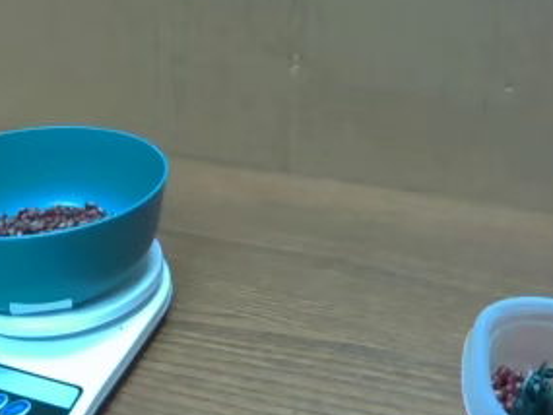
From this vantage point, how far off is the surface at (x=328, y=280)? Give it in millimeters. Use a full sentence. Relative to the camera, the surface at (x=328, y=280) sits at a depth of 486 millimeters.
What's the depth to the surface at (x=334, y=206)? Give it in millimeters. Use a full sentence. The camera sees the surface at (x=334, y=206) at a depth of 598 millimeters.
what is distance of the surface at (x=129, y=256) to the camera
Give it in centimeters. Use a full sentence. The surface at (x=129, y=256) appears at a camera distance of 36.7 centimeters.
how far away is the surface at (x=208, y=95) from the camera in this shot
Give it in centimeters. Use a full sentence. The depth of the surface at (x=208, y=95) is 65.5 centimeters.
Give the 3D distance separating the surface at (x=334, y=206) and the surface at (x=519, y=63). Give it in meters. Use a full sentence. The direct distance between the surface at (x=334, y=206) and the surface at (x=519, y=63) works out to 0.200 meters.
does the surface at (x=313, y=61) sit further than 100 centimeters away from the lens No.
